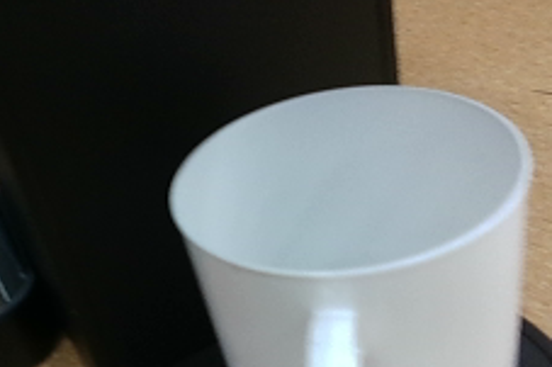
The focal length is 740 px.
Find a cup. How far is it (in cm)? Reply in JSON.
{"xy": [351, 219], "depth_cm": 19.8}
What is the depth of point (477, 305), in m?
0.140
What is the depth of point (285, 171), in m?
0.193
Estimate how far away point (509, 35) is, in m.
0.451
